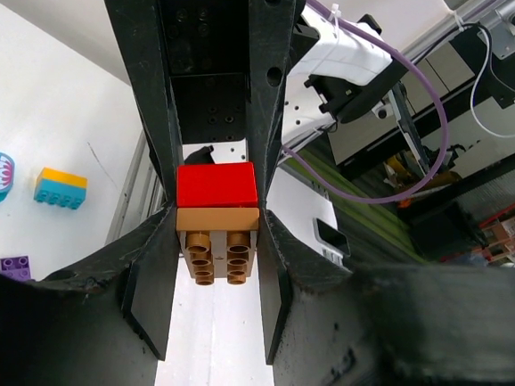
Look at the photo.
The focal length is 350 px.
> Is it true that the purple brick @ (15, 267) is anywhere but the left half of the image?
No.
> To tow the purple brick @ (15, 267) further from the centre of the photo, which side of it should the rope be tied to, left or right?
Left.
> Scanning this photo from top to bottom, which of the blue-and-yellow brick @ (61, 189) or the purple brick @ (15, 267) do you reach last?
The purple brick.
